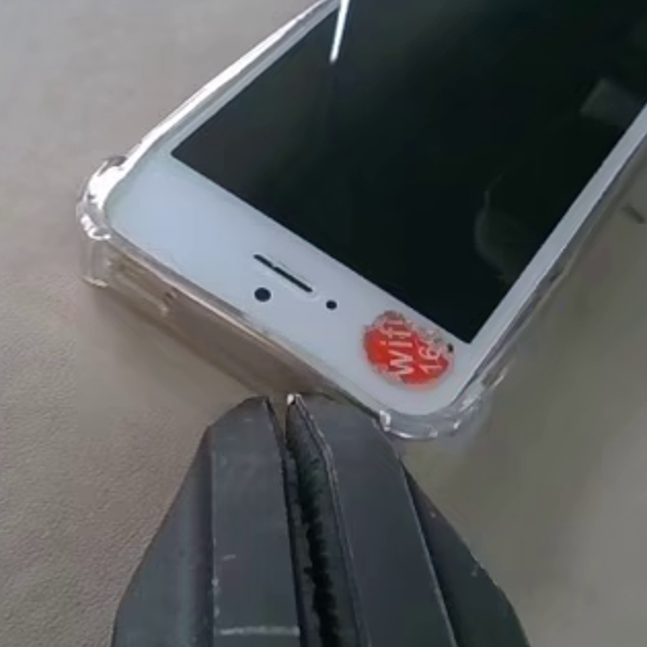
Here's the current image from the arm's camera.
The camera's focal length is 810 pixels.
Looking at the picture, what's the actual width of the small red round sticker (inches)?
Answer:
It's about 0.5in across.
